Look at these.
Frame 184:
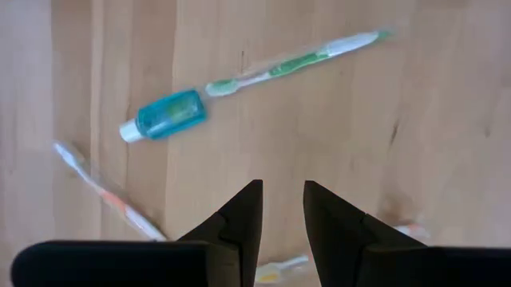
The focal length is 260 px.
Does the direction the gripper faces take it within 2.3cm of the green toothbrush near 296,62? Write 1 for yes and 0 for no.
0

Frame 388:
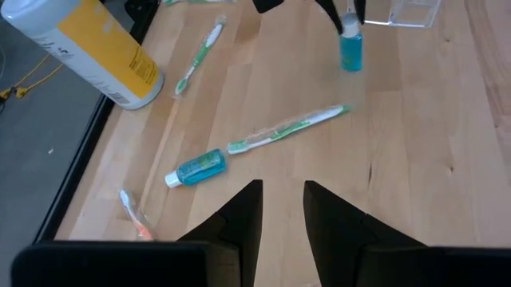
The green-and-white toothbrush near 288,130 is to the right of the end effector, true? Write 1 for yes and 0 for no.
1

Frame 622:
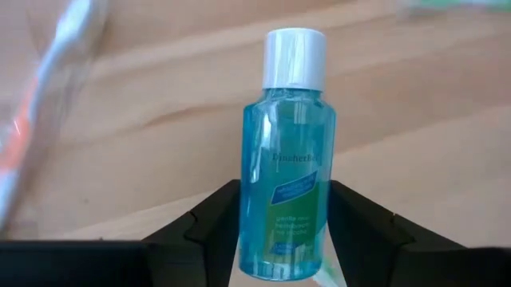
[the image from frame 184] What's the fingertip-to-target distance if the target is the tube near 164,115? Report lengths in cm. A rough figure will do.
My estimate: 19cm.

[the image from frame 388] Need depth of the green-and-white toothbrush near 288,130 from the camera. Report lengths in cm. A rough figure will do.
Looks like 38cm.

